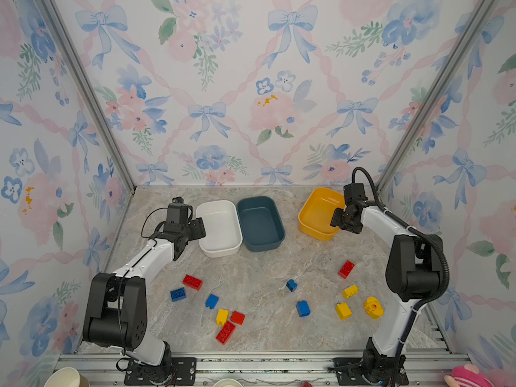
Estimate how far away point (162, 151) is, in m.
1.115
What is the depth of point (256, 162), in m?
1.167
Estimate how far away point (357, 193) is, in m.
0.815
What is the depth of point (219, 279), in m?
0.940
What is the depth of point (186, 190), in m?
1.221
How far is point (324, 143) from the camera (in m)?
1.093
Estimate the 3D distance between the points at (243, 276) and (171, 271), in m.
0.267
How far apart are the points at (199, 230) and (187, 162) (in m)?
0.435
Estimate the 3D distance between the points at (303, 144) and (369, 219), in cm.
50.7
